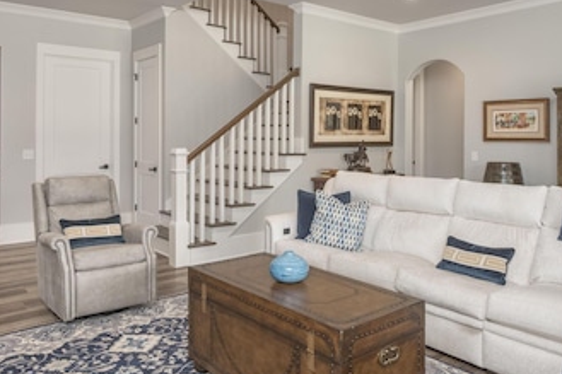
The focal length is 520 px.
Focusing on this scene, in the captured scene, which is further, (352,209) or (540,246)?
(352,209)

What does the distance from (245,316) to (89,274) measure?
5.27ft

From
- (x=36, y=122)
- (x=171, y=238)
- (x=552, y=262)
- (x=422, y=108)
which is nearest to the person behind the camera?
(x=552, y=262)

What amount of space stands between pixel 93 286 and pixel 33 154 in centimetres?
321

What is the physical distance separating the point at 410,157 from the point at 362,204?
345 cm

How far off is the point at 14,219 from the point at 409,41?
213 inches

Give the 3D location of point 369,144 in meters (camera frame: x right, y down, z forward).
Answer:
(1.16, -0.58, 6.77)

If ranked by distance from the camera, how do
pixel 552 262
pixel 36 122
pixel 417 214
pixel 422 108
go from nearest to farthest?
pixel 552 262, pixel 417 214, pixel 36 122, pixel 422 108

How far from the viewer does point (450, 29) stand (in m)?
6.31

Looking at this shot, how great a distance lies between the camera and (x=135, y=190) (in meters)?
6.89

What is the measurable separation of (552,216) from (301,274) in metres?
1.65

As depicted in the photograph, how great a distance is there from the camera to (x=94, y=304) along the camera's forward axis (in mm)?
3776

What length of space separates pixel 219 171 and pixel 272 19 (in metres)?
3.04

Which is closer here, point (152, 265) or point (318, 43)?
point (152, 265)

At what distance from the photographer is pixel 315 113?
20.0 feet

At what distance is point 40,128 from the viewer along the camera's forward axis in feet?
20.6

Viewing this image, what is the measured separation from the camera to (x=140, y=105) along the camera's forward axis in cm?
668

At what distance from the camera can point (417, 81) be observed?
311 inches

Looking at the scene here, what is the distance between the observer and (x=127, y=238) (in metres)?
4.18

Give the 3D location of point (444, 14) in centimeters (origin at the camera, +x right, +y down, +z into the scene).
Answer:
(203, -214, 623)

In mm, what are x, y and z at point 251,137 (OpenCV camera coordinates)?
(-326, -570, 5806)

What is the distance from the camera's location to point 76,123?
6499mm

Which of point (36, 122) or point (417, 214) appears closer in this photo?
point (417, 214)
